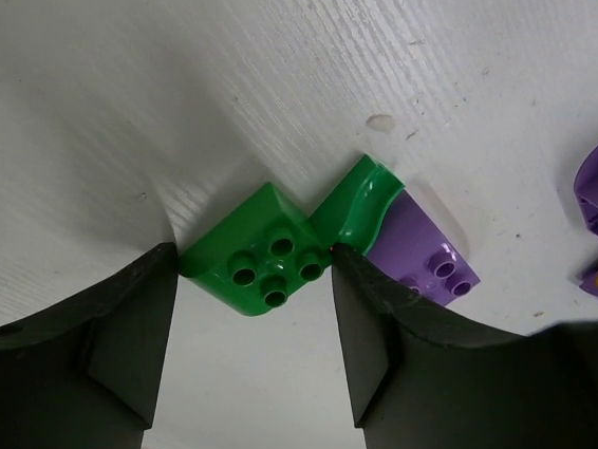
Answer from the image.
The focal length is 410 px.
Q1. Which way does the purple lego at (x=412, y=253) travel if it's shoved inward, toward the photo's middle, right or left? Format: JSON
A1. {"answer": "left"}

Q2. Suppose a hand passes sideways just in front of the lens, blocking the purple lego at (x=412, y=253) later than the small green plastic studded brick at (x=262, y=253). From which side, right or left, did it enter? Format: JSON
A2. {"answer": "left"}

